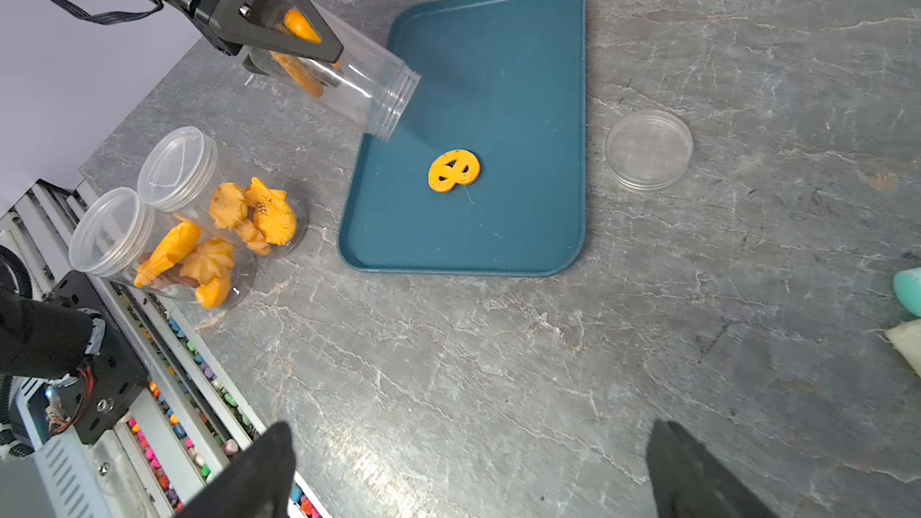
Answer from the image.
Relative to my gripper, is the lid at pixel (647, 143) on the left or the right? Should be right.
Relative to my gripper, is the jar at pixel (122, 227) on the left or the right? Should be left.
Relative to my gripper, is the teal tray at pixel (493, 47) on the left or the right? Should be right.
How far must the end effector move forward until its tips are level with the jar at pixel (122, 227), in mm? Roughly 202 mm ahead of the tips.
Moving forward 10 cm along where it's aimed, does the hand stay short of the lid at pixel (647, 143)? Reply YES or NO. YES
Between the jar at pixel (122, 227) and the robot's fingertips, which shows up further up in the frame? The jar at pixel (122, 227) is further up in the frame.
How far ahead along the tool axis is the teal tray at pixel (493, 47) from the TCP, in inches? Approximately 15.8 in.
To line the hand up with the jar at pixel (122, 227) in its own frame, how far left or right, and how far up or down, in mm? Shift 258 mm left and 54 mm down.
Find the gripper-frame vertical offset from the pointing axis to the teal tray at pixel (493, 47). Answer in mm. Go 43 mm up.
